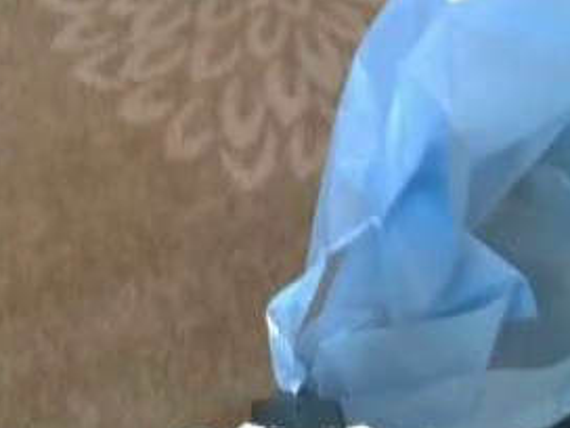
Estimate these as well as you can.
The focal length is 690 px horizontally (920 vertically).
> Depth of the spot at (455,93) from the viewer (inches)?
7 inches
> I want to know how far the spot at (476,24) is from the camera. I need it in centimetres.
17 centimetres
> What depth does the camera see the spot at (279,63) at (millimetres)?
591 millimetres
